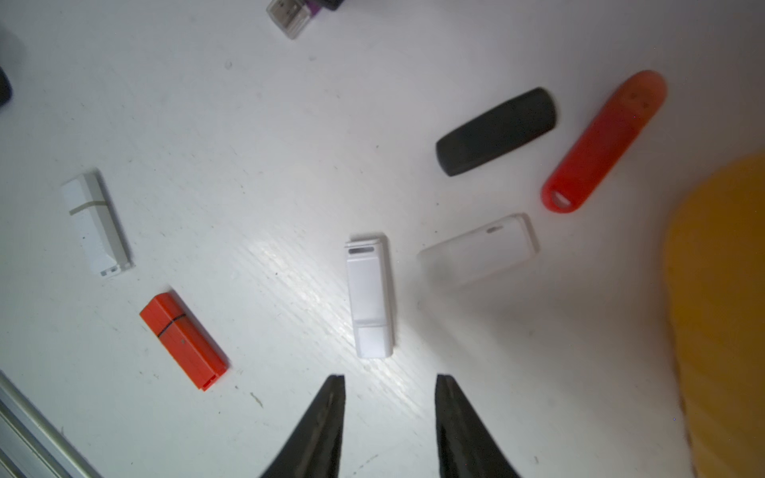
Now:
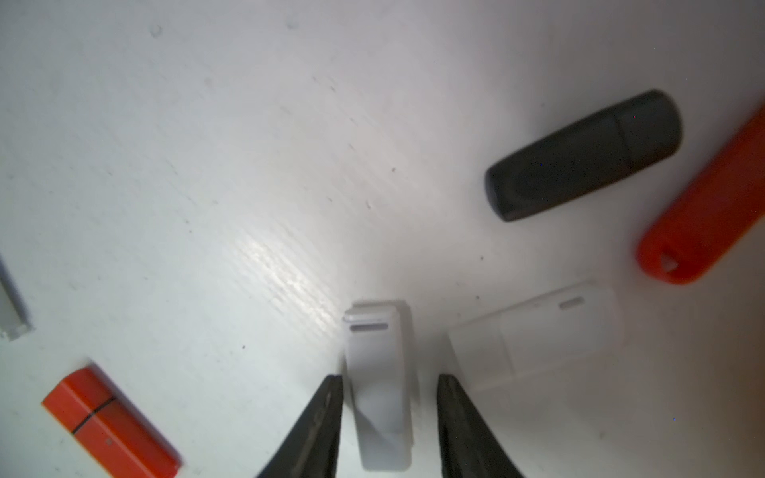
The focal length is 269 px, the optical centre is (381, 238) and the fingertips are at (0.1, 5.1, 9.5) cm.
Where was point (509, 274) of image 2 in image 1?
[456, 214]
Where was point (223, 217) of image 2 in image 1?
[266, 182]
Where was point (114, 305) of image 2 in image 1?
[190, 246]
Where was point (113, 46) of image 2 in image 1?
[201, 75]
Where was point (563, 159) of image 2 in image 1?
[483, 134]
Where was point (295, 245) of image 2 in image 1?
[312, 200]
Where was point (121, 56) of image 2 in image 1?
[206, 81]
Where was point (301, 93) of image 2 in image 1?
[317, 101]
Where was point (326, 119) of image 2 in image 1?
[333, 116]
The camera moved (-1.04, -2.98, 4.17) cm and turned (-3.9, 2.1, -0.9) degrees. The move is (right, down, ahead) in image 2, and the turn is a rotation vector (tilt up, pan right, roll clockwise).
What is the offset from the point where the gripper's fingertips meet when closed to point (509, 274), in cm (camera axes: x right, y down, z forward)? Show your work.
In image 1: (456, 214)
Lens distortion: small
Corrected for the turn = (456, 214) rotated by (3.9, -2.1, 0.9) degrees = (447, 197)
Parallax in y = 197 - 274 = -77 px
Pixels from centre = 197 - 238 = -41 px
Depth = (focal length · move down - pixels from centre · move ahead) / parallax = (269 · (-2.98) - (-41) · 4.17) / (-77) = (-801.62 - (-170.97)) / (-77) = -630.65 / (-77) = 8.2 cm
Right of the camera = (x - centre x) · depth / focal length = (509 - 381) · 8.2 / 269 = 3.9 cm
Down from the camera = (y - centre y) · depth / focal length = (274 - 238) · 8.2 / 269 = 1.1 cm
Offset = (right, down, depth) - fingertips = (3.9, 1.1, 8.2) - (0.1, 5.1, 9.5) = (3.8, -4.0, -1.3) cm
Would closing now pinch that exact spot? no
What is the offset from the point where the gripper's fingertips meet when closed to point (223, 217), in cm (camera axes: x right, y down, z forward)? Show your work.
In image 1: (266, 182)
Lens distortion: small
Corrected for the turn = (266, 182) rotated by (3.9, -2.1, 0.9) degrees = (253, 160)
Parallax in y = 160 - 217 = -57 px
Pixels from centre = 160 - 238 = -78 px
Depth = (focal length · move down - pixels from centre · move ahead) / parallax = (269 · (-2.98) - (-78) · 4.17) / (-57) = (-801.62 - (-325.26)) / (-57) = -476.36 / (-57) = 8.4 cm
Right of the camera = (x - centre x) · depth / focal length = (223 - 381) · 8.4 / 269 = -4.9 cm
Down from the camera = (y - centre y) · depth / focal length = (217 - 238) · 8.4 / 269 = -0.7 cm
Offset = (right, down, depth) - fingertips = (-4.9, -0.7, 8.4) - (0.1, 5.1, 9.5) = (-5.0, -5.8, -1.1) cm
Would closing now pinch that exact spot? no
